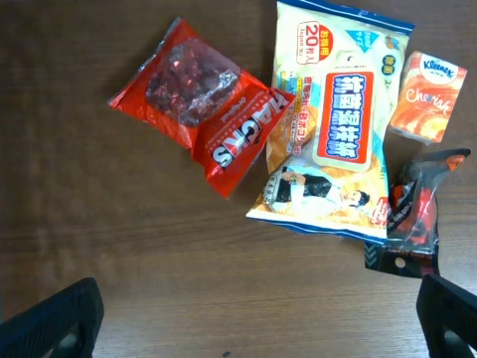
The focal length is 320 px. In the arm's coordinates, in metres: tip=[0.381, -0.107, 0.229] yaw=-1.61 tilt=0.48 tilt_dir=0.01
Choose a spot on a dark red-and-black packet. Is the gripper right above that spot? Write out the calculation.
Dark red-and-black packet: pixel (405, 257)
Going straight down, the gripper lands at: (265, 222)
Offset right in the image: about 0.140 m
Offset up in the image: about -0.036 m
Image right, in the arm's axes = (cos(yaw), sin(yaw)) = (cos(-1.61), sin(-1.61)) = (-0.039, -0.999)
Image up, in the arm's axes = (-sin(yaw), cos(yaw)) = (0.999, -0.039)
Move = offset right * image right + offset up * image up = 0.140 * (-0.039, -0.999) + (-0.036) * (0.999, -0.039) = (-0.041, -0.138) m
New position = tip + move = (0.381, -0.107) + (-0.041, -0.138) = (0.340, -0.245) m
Length of the move = sqrt((-0.041)^2 + (-0.138)^2) = 0.144 m
Lined up (within 0.02 m)? 0.144 >= 0.02, so no
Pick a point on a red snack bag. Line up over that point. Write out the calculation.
Red snack bag: pixel (192, 93)
Going straight down, the gripper lands at: (265, 222)
Offset right in the image: about -0.071 m
Offset up in the image: about 0.117 m
Image right, in the arm's axes = (cos(yaw), sin(yaw)) = (cos(-1.61), sin(-1.61)) = (-0.039, -0.999)
Image up, in the arm's axes = (-sin(yaw), cos(yaw)) = (0.999, -0.039)
Move = offset right * image right + offset up * image up = -0.071 * (-0.039, -0.999) + 0.117 * (0.999, -0.039) = (0.120, 0.066) m
New position = tip + move = (0.381, -0.107) + (0.120, 0.066) = (0.501, -0.041) m
Length of the move = sqrt(0.120^2 + 0.066^2) = 0.137 m
Already lined up (within 0.02 m)? 0.137 >= 0.02, so no
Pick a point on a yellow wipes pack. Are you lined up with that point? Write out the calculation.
Yellow wipes pack: pixel (342, 44)
Going straight down, the gripper lands at: (265, 222)
Offset right in the image: about 0.068 m
Offset up in the image: about 0.164 m
Image right, in the arm's axes = (cos(yaw), sin(yaw)) = (cos(-1.61), sin(-1.61)) = (-0.039, -0.999)
Image up, in the arm's axes = (-sin(yaw), cos(yaw)) = (0.999, -0.039)
Move = offset right * image right + offset up * image up = 0.068 * (-0.039, -0.999) + 0.164 * (0.999, -0.039) = (0.161, -0.074) m
New position = tip + move = (0.381, -0.107) + (0.161, -0.074) = (0.542, -0.181) m
Length of the move = sqrt(0.161^2 + (-0.074)^2) = 0.177 m
Lined up (within 0.02 m)? 0.177 >= 0.02, so no
